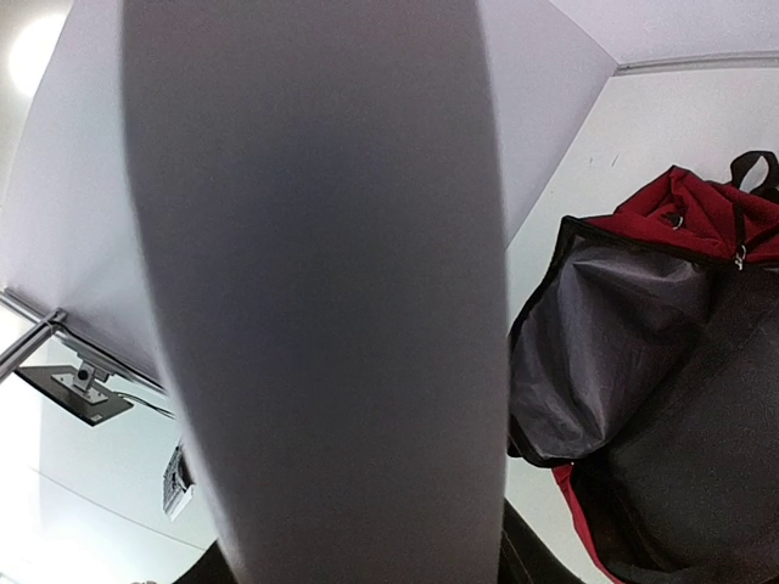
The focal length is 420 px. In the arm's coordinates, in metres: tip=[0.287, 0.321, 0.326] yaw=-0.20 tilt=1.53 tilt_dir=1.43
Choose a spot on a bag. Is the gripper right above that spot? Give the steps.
Bag: at (645, 340)
Where the gripper would land: (746, 560)
Gap right in the picture ≈ 0.037 m (as if seen from straight overhead; perspective puts the point's pixel left of the landing spot)
Gap up in the picture ≈ 0.192 m
Picture right, in the arm's axes = (cos(yaw), sin(yaw)) = (cos(-0.20), sin(-0.20)) = (0.980, -0.199)
Picture up, in the arm's axes = (-sin(yaw), cos(yaw)) = (0.199, 0.980)
Move = gap right × picture right + gap up × picture up = 0.037 × (0.980, -0.199) + 0.192 × (0.199, 0.980) = (0.074, 0.181) m
Goal = tip + move = (0.287, 0.321) + (0.074, 0.181) = (0.361, 0.502) m
Length of the move = √(0.074² + 0.181²) = 0.196 m
Lined up (within 0.02 m)? 0.196 ≥ 0.02, so no
